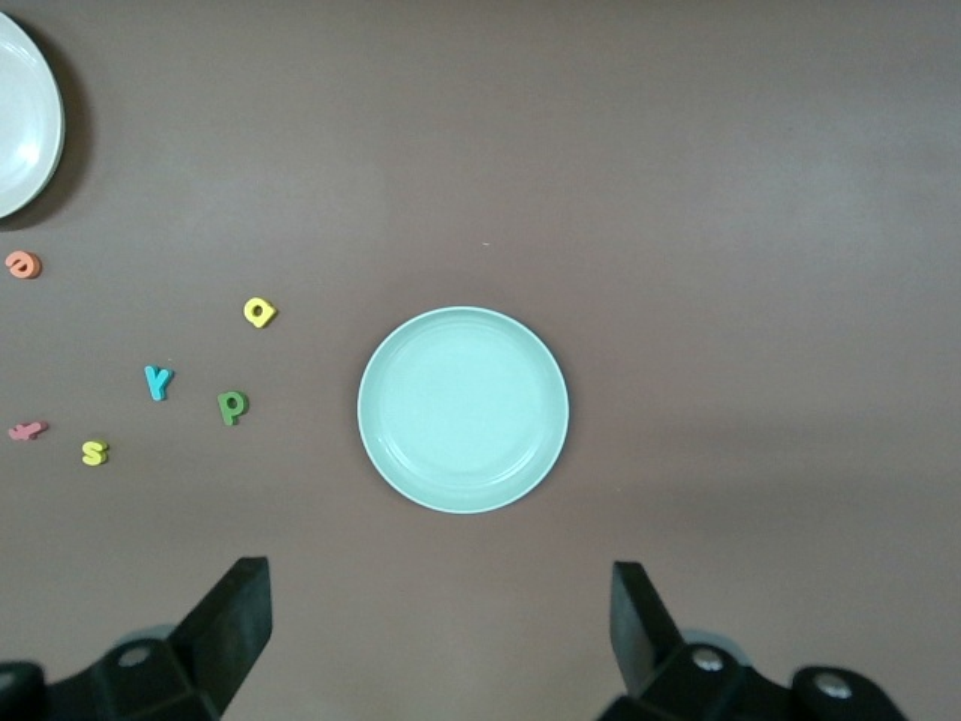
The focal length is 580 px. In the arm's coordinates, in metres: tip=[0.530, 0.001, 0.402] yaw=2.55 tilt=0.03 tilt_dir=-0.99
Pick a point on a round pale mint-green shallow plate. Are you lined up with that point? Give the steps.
Round pale mint-green shallow plate: at (461, 401)
Going straight down, the gripper lands at: (481, 381)
Error right in the picture ≈ -0.020 m
Error up in the picture ≈ -0.019 m
Picture right, in the arm's axes = (cos(yaw), sin(yaw)) = (cos(2.55), sin(2.55)) = (-0.830, 0.558)
Picture up, in the arm's axes = (-sin(yaw), cos(yaw)) = (-0.558, -0.830)
Move = error right * picture right + error up * picture up = -0.020 * (-0.830, 0.558) + (-0.019) * (-0.558, -0.830) = (0.027, 0.005) m
Target = tip + move = (0.530, 0.001) + (0.027, 0.005) = (0.557, 0.006) m
Length of the move = sqrt(0.027^2 + 0.005^2) = 0.027 m
Lined up (within 0.02 m)? 0.027 >= 0.02, so no
